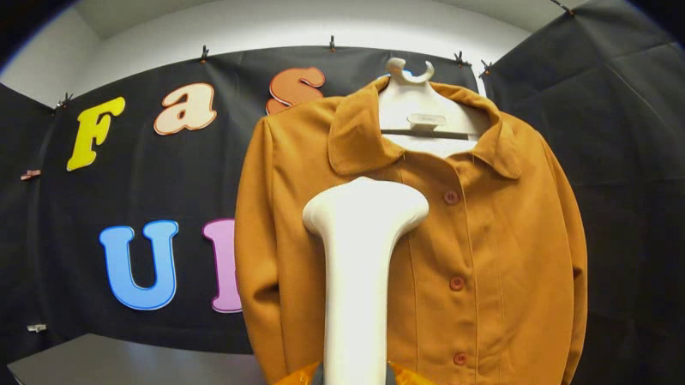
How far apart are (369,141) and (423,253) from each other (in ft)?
0.467

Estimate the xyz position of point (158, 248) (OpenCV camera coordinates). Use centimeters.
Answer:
(-58.6, 16.9, 73.6)

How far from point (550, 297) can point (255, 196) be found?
1.243 ft

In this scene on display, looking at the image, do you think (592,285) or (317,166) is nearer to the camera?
(317,166)

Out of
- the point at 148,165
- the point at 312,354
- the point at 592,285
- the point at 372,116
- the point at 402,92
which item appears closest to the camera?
the point at 312,354

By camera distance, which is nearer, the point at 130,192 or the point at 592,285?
the point at 592,285

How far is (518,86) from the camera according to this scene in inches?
35.60

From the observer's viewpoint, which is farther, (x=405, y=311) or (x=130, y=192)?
(x=130, y=192)

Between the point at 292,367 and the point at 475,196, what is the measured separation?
0.285m

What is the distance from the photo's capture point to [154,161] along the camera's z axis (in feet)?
2.616

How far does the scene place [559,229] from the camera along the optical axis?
0.283 meters

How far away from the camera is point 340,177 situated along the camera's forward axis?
0.964 feet

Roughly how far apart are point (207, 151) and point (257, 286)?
2.427 ft

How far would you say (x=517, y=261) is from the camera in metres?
0.265

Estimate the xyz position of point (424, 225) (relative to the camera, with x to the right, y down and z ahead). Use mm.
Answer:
(83, 36, 273)

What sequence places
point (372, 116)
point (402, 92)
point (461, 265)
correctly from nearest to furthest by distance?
point (461, 265)
point (372, 116)
point (402, 92)

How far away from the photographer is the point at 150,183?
2.552 ft

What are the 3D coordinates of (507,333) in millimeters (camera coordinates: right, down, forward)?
(188, 173, 236)

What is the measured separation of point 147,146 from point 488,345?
1.094 m

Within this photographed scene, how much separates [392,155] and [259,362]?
0.286 meters

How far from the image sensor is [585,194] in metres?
0.580

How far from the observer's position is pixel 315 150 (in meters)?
0.310

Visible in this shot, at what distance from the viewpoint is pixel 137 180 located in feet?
2.527
